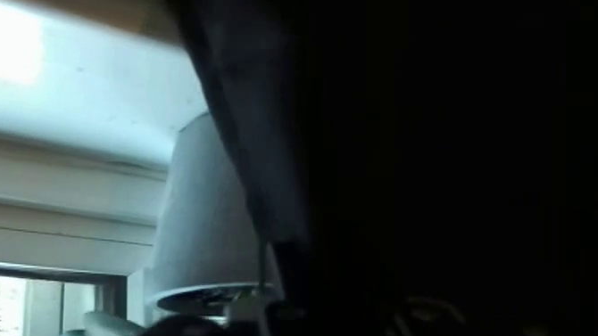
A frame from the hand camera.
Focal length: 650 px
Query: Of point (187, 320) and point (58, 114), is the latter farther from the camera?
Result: Yes
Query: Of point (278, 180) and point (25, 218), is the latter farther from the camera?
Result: Yes
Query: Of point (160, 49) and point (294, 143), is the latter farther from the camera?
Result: No
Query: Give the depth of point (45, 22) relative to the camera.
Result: 18.2 cm
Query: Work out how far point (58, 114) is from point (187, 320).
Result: 14.0 cm
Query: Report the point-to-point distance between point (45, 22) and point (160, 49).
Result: 3.5 cm
